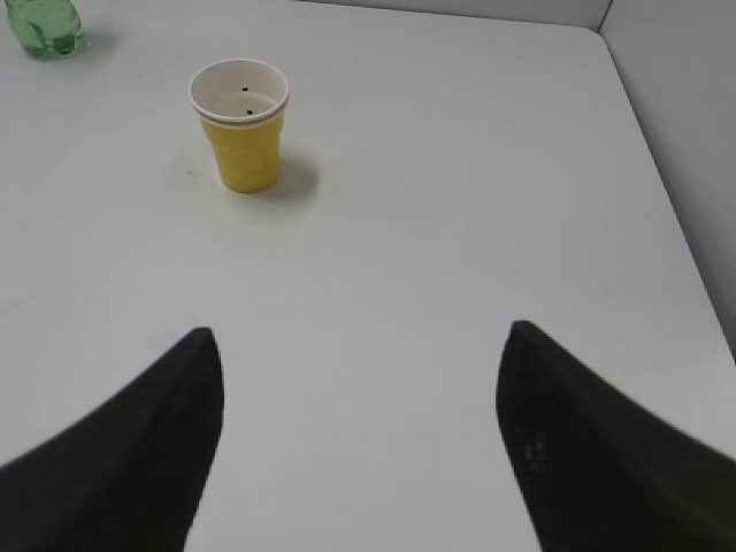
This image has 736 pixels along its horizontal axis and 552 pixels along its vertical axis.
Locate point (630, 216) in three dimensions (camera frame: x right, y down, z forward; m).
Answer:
(0.215, -0.032, 0.470)

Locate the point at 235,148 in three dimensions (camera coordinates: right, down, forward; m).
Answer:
(-0.098, -0.077, 0.410)

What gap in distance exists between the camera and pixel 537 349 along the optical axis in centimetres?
10.7

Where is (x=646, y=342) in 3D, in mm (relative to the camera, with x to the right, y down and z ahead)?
(194, 61, 398)

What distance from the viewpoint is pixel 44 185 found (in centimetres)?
44.6

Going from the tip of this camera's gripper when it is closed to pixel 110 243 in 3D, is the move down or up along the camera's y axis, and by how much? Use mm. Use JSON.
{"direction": "up", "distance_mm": 34}

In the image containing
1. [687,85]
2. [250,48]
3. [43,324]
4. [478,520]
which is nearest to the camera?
[478,520]

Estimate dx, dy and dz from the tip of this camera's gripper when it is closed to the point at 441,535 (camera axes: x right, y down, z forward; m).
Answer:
(0.040, 0.129, 0.193)

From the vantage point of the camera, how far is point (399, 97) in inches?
21.42

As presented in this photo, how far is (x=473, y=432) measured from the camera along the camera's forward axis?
35.0 cm

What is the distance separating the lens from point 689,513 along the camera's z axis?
0.197 ft

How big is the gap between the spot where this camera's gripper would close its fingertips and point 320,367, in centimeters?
25.5

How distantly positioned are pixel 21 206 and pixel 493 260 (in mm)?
361

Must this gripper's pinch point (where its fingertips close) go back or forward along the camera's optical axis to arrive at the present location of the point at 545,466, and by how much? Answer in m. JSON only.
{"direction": "back", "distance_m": 0.021}

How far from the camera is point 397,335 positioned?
387 mm

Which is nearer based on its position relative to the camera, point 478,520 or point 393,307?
point 478,520

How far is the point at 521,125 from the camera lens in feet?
1.740

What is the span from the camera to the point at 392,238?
438 millimetres

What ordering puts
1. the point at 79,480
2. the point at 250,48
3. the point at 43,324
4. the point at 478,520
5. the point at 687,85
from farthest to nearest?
the point at 250,48, the point at 687,85, the point at 43,324, the point at 478,520, the point at 79,480

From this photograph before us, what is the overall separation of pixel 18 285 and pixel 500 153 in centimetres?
39.2

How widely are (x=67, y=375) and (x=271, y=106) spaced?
0.235 meters

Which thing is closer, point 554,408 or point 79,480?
point 79,480

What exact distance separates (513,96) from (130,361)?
41.7 cm

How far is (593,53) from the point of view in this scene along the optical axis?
0.612 m

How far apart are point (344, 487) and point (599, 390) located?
264 mm

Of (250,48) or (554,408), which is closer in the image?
(554,408)

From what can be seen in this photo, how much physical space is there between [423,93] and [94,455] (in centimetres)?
51.9
